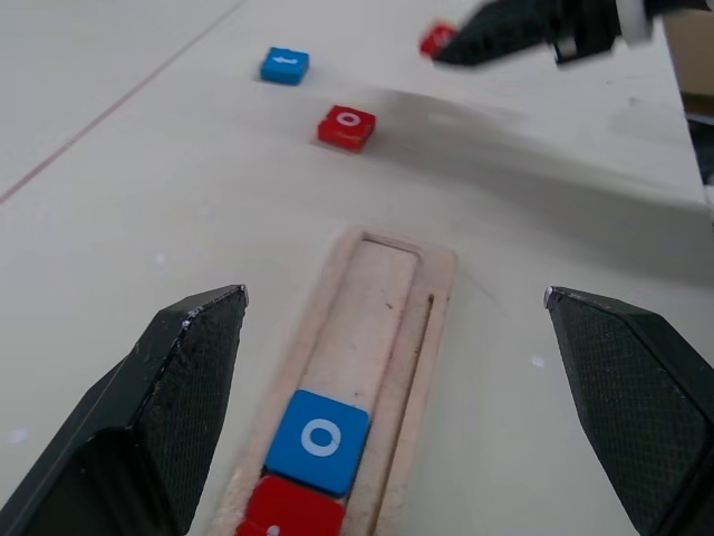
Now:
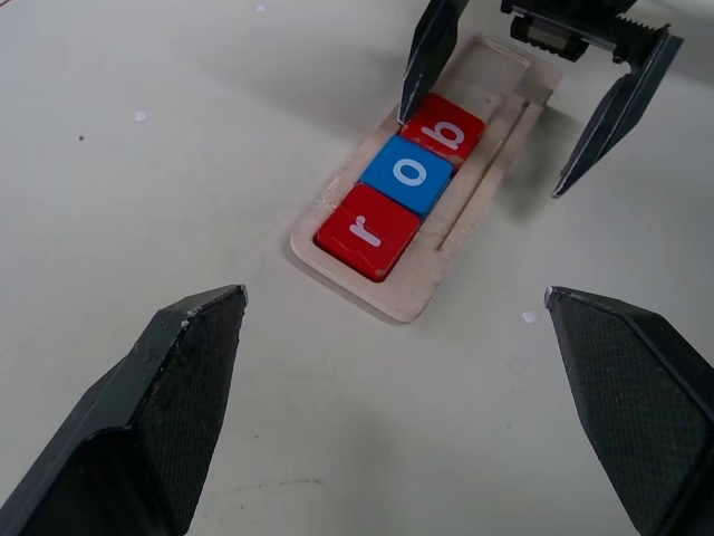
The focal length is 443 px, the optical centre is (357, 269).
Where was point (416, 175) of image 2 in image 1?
[320, 434]
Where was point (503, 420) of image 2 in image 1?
out of view
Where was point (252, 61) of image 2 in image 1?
[124, 321]
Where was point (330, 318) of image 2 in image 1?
out of view
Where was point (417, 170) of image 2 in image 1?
[321, 426]
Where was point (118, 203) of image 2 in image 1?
out of view
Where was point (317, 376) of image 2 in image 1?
out of view
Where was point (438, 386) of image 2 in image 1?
out of view
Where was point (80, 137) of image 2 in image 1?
out of view
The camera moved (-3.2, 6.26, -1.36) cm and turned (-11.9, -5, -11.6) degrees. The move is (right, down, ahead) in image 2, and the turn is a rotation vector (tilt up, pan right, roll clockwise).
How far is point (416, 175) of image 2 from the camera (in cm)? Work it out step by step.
In image 1: (320, 434)
Lens distortion: small
With the camera's turn undone = (320, 434) rotated by (11.9, 5, 11.6) degrees = (338, 329)
Disparity in y = 329 - 175 = 154 px
Pixels from centre = 329 - 269 = 60 px
Depth = (focal length * move down - pixels from centre * move ahead) / disparity = (443 * 6.26 - 60 * (-1.36)) / 154 = (2773.18 - (-81.6)) / 154 = 2854.78 / 154 = 18.5 cm
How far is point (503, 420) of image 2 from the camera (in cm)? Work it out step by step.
In image 1: out of view, so can't triangulate
Estimated depth ≈ 14.7 cm
